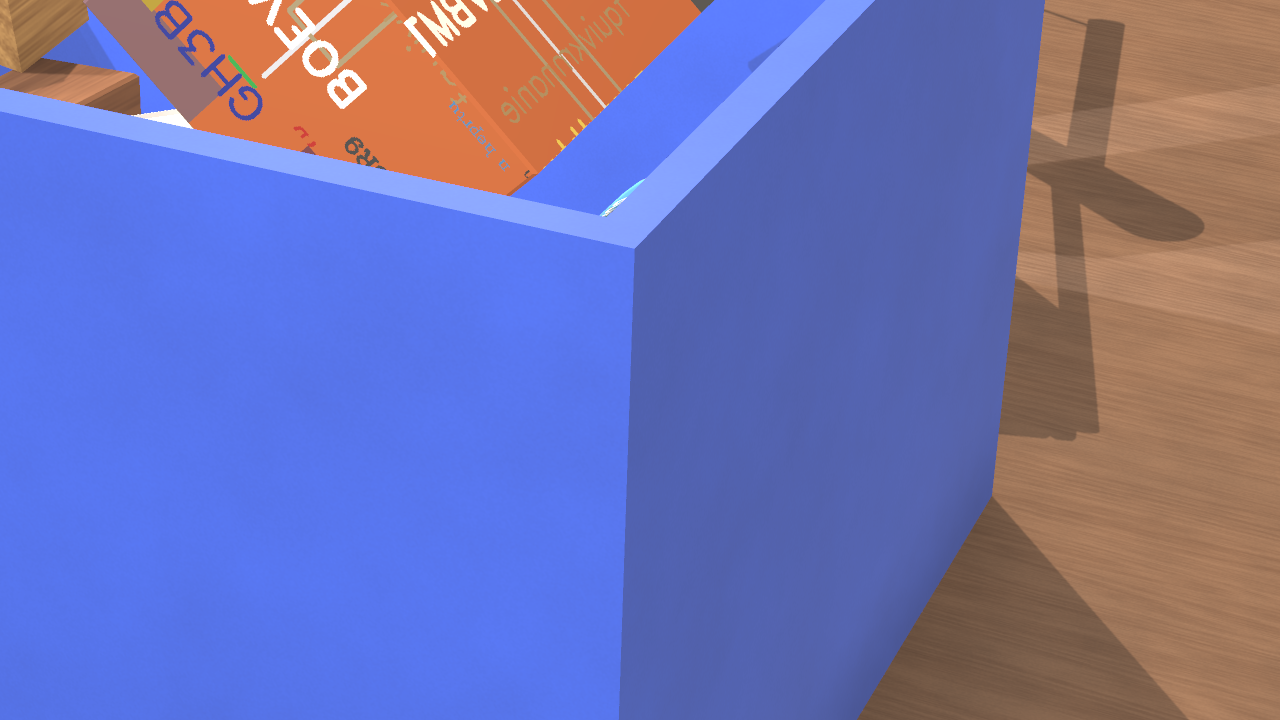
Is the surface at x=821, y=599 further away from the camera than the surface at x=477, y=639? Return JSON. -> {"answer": true}
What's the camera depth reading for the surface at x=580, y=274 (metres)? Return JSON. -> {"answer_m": 0.524}
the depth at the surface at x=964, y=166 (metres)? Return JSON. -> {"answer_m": 0.742}
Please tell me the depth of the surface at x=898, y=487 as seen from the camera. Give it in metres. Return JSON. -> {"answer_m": 0.750}
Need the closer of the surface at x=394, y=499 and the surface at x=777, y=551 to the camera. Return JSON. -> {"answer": "surface at x=394, y=499"}
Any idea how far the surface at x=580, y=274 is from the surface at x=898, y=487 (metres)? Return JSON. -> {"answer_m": 0.245}
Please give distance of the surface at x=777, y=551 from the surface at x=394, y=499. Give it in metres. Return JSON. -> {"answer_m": 0.120}
